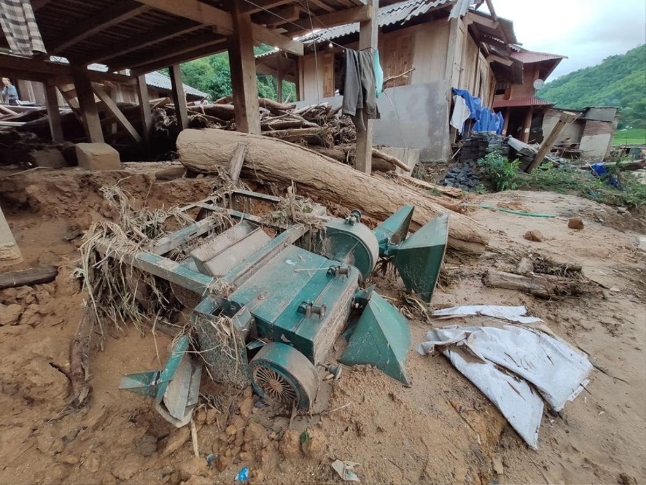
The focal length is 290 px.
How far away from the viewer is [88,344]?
218cm

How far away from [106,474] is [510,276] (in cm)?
367

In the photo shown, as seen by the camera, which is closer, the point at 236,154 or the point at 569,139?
the point at 236,154

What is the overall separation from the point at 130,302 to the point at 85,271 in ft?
1.41

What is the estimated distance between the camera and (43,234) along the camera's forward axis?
3.29 m

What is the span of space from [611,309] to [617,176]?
9029mm

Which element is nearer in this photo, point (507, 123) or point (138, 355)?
point (138, 355)

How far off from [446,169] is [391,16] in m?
4.64

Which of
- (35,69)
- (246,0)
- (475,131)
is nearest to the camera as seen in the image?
(246,0)

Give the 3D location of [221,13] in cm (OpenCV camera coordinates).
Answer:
(-143, -321, 411)

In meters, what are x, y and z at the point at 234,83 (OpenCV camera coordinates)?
(-1.39, -2.50, 4.61)

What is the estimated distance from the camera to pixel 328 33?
973cm

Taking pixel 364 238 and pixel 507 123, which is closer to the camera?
pixel 364 238

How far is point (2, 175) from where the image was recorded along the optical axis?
3844mm

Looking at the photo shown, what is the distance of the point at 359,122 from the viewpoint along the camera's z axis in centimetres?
518

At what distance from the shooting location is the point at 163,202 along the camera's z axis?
388 centimetres

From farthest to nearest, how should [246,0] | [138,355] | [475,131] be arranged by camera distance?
[475,131] → [246,0] → [138,355]

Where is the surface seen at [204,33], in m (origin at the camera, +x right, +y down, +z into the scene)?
(-2.14, -3.77, 5.27)

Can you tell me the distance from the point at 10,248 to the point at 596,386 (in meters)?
4.93

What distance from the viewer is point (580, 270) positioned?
11.1 feet

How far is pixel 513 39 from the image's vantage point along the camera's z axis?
10.7 metres

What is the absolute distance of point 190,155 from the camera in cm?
416

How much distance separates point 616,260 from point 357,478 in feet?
15.8
